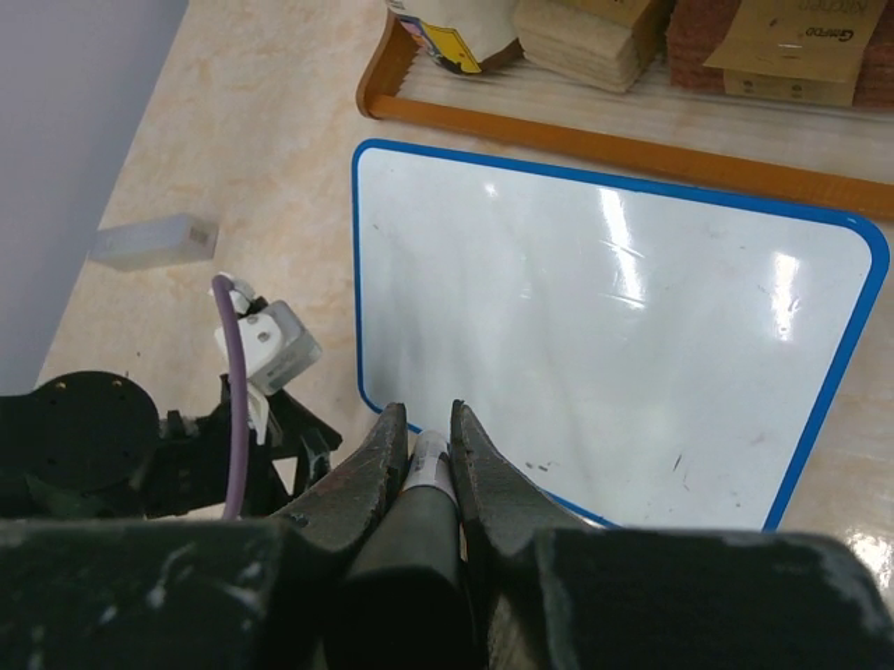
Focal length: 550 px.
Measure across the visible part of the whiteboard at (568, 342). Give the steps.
Physical size ~ 30.0 cm
Edges: (357, 309), (835, 385)
Size in pixels = sqrt((835 - 357)**2 + (385 - 309)**2) = 484 px
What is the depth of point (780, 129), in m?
0.379
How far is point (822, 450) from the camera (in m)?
0.327
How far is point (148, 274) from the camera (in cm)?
66.6
